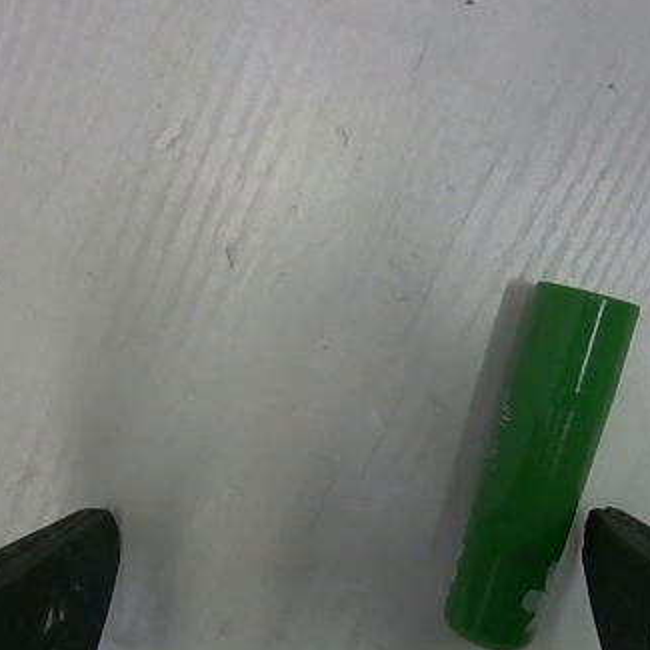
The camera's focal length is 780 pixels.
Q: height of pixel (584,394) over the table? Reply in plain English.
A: Relative to the table, the height of pixel (584,394) is 1.7 centimeters.
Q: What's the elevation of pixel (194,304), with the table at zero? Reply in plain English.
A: Measured up from the table, pixel (194,304) is at 0.0 centimeters.
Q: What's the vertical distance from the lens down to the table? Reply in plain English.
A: The camera is 14.8 centimeters above the table.
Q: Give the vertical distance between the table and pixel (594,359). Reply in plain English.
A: Measured up from the table, pixel (594,359) is at 1.7 centimeters.
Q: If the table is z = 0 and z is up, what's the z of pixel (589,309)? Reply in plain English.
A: Relative to the table, the height of pixel (589,309) is 1.7 centimeters.
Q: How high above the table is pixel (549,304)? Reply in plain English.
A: Relative to the table, the height of pixel (549,304) is 1.6 centimeters.
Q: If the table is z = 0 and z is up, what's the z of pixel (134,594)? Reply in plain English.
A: Relative to the table, the height of pixel (134,594) is 0.0 centimeters.
